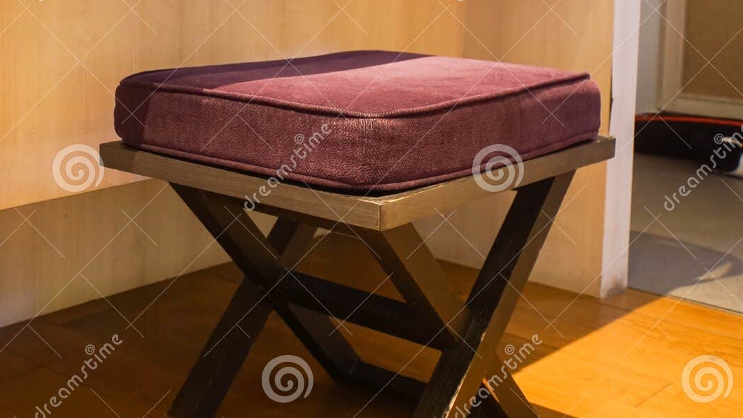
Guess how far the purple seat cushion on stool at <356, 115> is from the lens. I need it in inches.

72.9 inches

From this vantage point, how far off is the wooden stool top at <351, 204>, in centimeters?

183.6 centimeters

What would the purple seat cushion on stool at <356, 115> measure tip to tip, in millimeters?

588 millimeters

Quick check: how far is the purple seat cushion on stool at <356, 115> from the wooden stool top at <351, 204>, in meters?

0.102 meters

